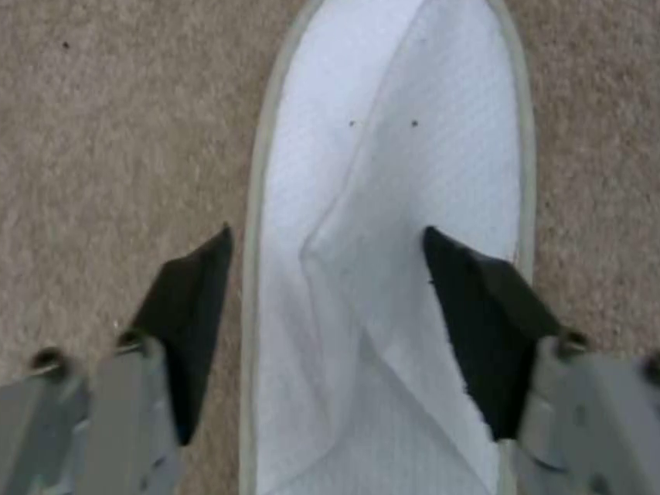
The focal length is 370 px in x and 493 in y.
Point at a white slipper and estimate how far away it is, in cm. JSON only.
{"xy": [340, 287], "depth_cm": 12.8}
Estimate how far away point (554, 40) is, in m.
0.156
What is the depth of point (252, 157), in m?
0.157
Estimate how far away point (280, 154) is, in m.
0.155
